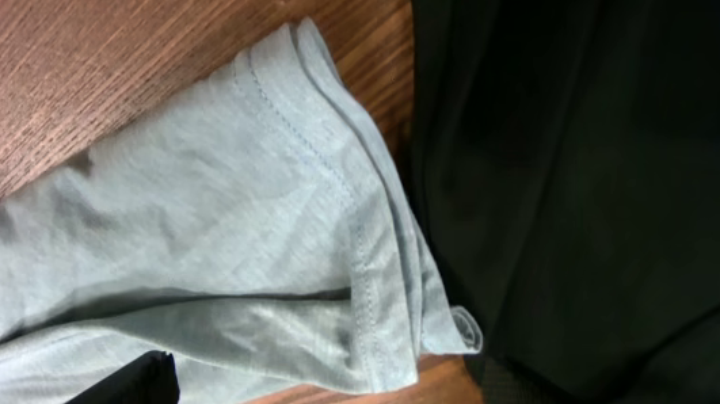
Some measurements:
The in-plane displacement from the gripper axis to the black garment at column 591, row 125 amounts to 3.6 inches right and 1.4 inches up.
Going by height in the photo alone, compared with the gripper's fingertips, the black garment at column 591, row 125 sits higher.
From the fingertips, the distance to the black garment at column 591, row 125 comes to 5.0 inches.
